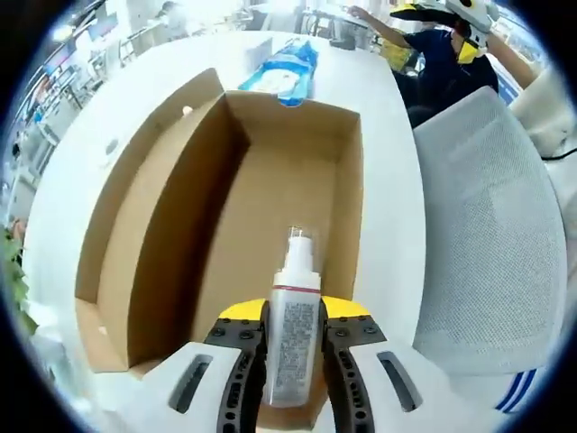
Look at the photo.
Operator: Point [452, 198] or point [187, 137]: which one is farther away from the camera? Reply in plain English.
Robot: From the camera's viewpoint, the farther of point [452, 198] and point [187, 137] is point [452, 198].
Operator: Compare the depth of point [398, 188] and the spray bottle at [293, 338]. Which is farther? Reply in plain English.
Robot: Out of point [398, 188] and the spray bottle at [293, 338], the one further from the camera is point [398, 188].
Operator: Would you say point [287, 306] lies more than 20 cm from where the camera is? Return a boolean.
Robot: False
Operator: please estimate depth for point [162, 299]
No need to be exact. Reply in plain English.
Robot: Measured from the camera, point [162, 299] is 13 cm away.
